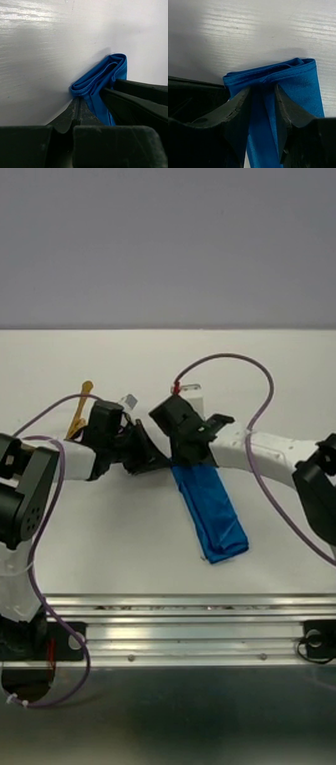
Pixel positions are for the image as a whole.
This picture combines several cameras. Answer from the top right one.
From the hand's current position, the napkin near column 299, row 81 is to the right.
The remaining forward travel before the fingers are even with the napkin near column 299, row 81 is 0.010 metres.
